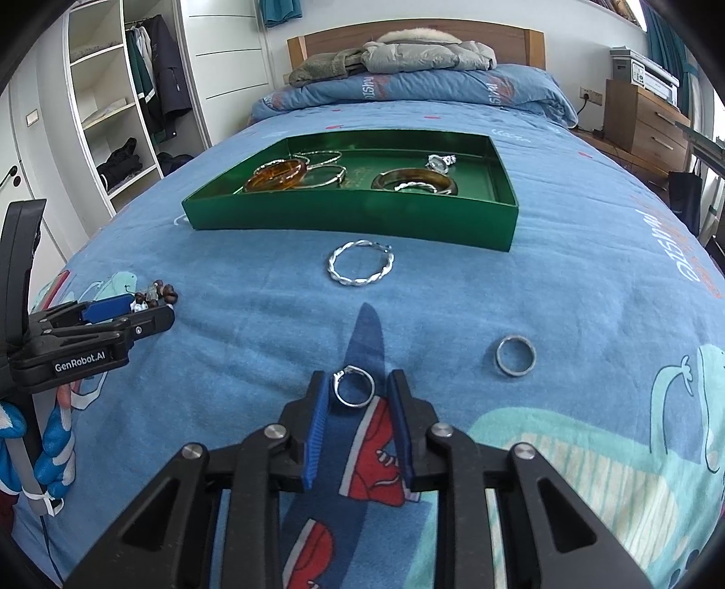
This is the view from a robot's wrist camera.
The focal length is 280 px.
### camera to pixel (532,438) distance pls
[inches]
That's 3.5in.

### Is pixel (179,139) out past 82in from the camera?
No.

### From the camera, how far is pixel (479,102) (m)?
I'd say 0.853m.

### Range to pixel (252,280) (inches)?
About 6.9in.

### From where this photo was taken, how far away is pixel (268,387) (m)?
Depth: 0.121m.

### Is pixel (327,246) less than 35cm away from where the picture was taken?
Yes.

